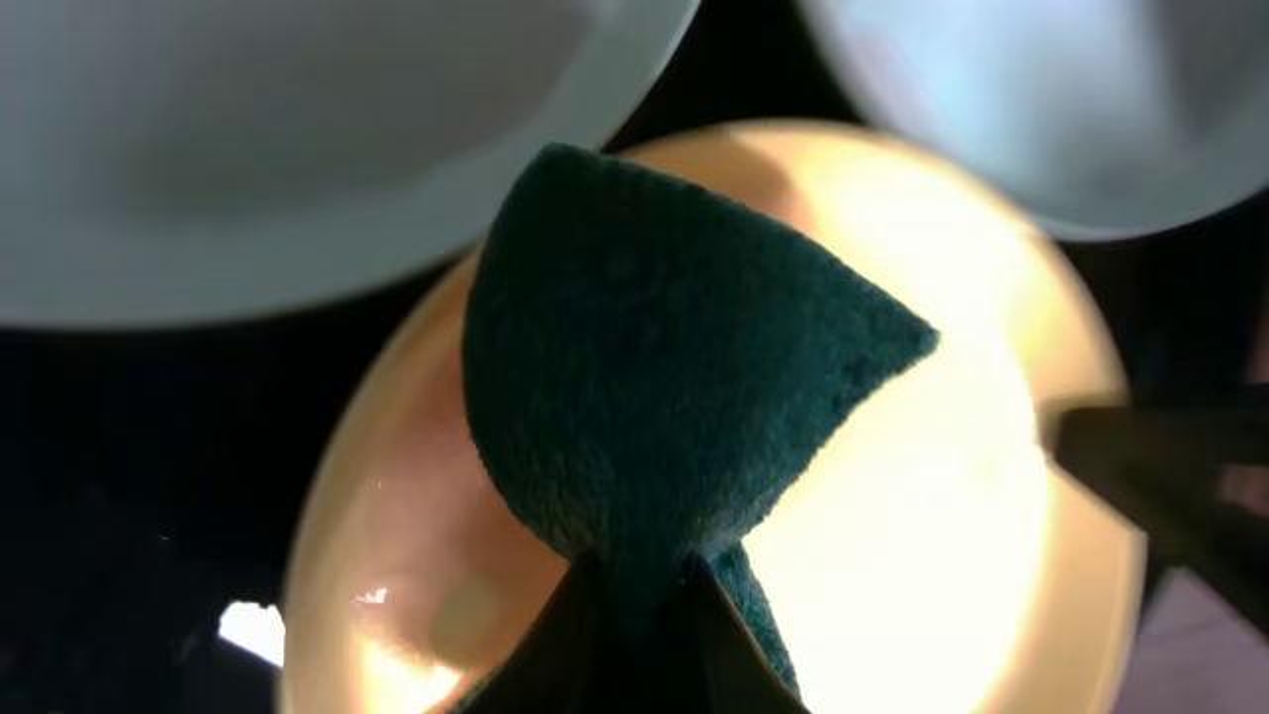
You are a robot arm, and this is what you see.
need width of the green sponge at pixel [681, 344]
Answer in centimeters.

5.6 cm

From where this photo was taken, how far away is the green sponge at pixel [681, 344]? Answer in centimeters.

8.5 cm

